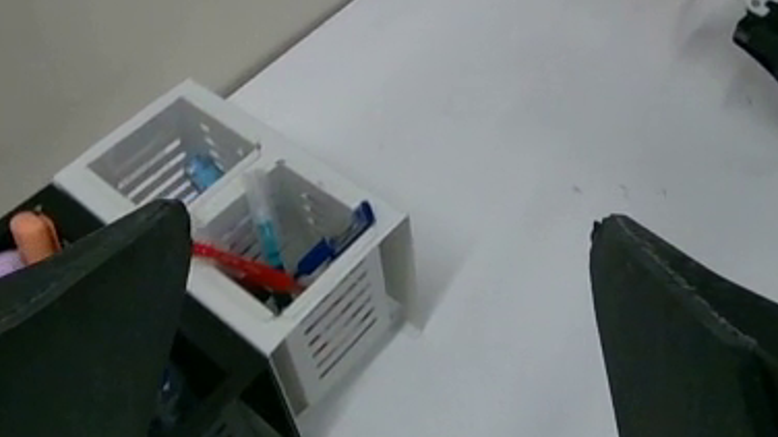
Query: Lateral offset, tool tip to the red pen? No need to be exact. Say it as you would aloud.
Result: Left by seven centimetres
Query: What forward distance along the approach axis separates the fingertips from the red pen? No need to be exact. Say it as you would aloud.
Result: Fourteen centimetres
